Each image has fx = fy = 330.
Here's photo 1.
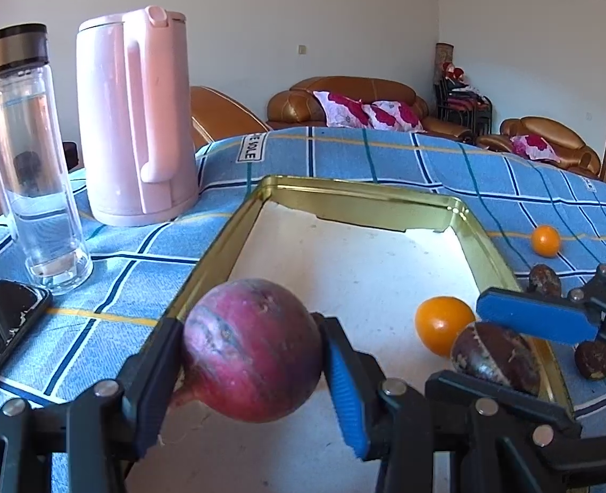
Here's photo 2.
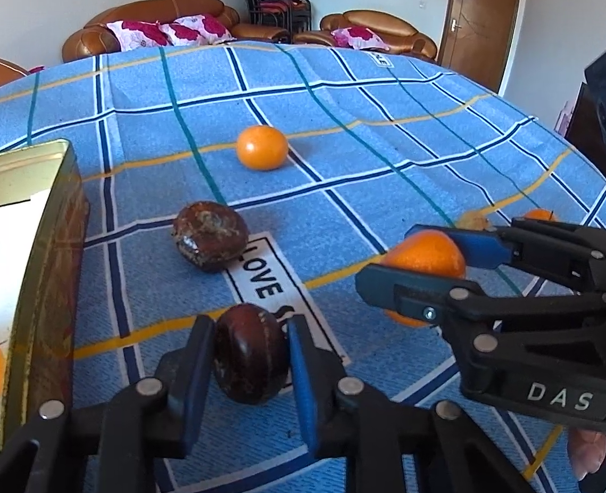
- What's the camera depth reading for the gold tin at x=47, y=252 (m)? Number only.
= 0.111
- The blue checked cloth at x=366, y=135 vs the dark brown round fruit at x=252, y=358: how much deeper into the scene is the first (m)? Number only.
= 0.208
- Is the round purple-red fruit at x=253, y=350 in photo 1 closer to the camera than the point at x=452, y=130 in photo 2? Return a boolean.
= True
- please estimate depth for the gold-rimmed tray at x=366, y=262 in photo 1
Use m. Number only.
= 0.266
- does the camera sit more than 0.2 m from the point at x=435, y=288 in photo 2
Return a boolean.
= False
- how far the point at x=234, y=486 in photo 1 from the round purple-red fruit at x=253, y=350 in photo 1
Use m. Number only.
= 0.076
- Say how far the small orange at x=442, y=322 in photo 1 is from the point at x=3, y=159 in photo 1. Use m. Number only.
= 0.305
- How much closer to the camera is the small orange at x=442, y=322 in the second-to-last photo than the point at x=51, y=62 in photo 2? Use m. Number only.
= 1.415
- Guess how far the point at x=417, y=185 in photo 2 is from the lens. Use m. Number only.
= 0.263
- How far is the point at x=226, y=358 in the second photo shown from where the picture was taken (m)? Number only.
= 0.106
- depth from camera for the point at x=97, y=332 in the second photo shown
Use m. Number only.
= 0.131
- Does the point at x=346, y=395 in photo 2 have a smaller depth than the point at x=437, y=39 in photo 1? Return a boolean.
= True
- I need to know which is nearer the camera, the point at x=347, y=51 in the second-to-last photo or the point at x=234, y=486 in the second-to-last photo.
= point at x=234, y=486 in the second-to-last photo
